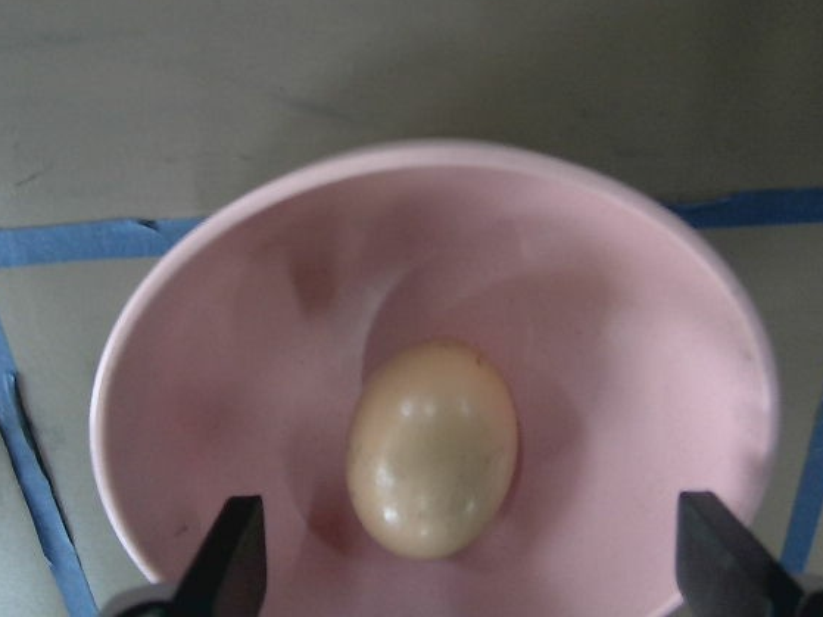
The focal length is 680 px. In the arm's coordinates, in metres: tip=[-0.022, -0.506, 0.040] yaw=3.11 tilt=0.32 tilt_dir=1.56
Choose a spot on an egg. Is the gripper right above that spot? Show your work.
Egg: at (430, 448)
Going straight down, the gripper lands at: (464, 499)
Gap right in the image ≈ -0.007 m
Gap up in the image ≈ 0.013 m
Image right, in the arm's axes = (cos(yaw), sin(yaw)) = (cos(3.11), sin(3.11)) = (-1.000, 0.032)
Image up, in the arm's axes = (-sin(yaw), cos(yaw)) = (-0.032, -1.000)
Move = gap right * image right + gap up * image up = -0.007 * (-1.000, 0.032) + 0.013 * (-0.032, -1.000) = (0.007, -0.013) m
New position = tip + move = (-0.022, -0.506) + (0.007, -0.013) = (-0.015, -0.519) m
Distance to move = sqrt(0.007^2 + (-0.013)^2) = 0.015 m
Lined up (within 0.02 m)? 0.015 < 0.02, so yes
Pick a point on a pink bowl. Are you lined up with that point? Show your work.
Pink bowl: at (601, 321)
Going straight down, the gripper lands at: (464, 499)
Gap right in the image ≈ 0.035 m
Gap up in the image ≈ 0.035 m
Image right, in the arm's axes = (cos(yaw), sin(yaw)) = (cos(3.11), sin(3.11)) = (-1.000, 0.032)
Image up, in the arm's axes = (-sin(yaw), cos(yaw)) = (-0.032, -1.000)
Move = gap right * image right + gap up * image up = 0.035 * (-1.000, 0.032) + 0.035 * (-0.032, -1.000) = (-0.036, -0.034) m
New position = tip + move = (-0.022, -0.506) + (-0.036, -0.034) = (-0.058, -0.540) m
Distance to move = sqrt((-0.036)^2 + (-0.034)^2) = 0.050 m
Lined up (within 0.02 m)? 0.050 >= 0.02, so no
